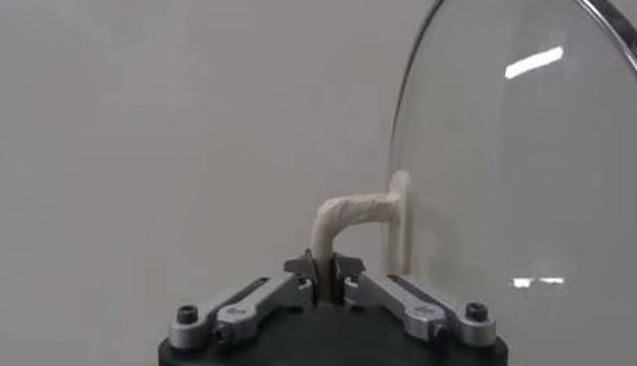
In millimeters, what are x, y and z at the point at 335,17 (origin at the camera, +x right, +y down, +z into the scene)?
(25, -238, 624)

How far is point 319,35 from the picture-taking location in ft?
2.049

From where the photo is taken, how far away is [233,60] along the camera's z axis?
64.7cm

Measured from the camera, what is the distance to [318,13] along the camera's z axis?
63.0 centimetres

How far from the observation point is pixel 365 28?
0.613 m

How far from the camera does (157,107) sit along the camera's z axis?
654 millimetres

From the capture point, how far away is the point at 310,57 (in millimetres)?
623

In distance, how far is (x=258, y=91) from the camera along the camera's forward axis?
631 millimetres

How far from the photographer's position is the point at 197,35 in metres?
0.666

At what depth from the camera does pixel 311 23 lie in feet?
2.068
